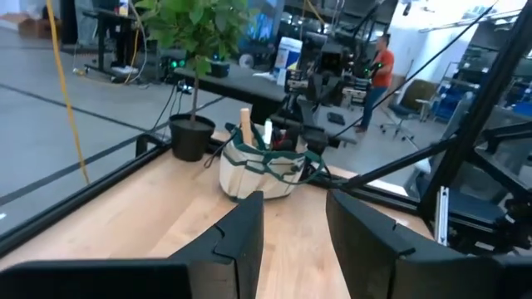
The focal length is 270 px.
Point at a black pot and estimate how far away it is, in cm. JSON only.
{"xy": [191, 133], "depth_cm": 66.3}
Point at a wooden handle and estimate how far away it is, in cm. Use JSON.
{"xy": [244, 111], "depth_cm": 51.0}
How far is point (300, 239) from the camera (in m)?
0.531
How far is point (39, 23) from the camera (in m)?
4.384
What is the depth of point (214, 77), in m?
1.105
